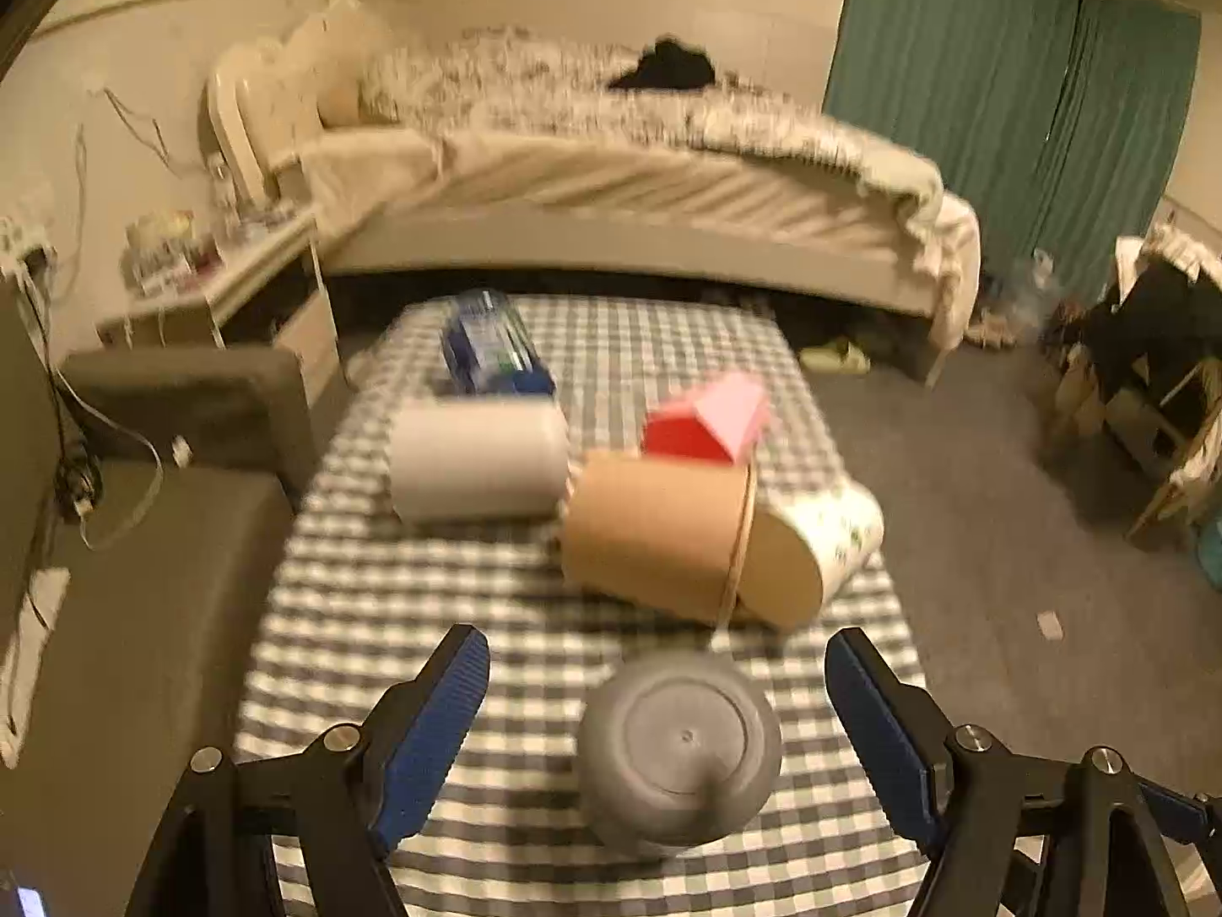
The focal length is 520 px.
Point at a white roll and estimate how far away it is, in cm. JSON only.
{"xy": [478, 458], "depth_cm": 27.3}
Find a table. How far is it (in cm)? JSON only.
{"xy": [522, 914], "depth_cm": 17.0}
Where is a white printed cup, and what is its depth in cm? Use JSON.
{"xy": [831, 539], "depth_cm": 26.1}
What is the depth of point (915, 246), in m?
1.167
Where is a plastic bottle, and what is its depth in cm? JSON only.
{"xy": [490, 344], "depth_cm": 33.6}
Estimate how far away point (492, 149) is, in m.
0.969
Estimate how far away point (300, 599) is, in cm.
25.4
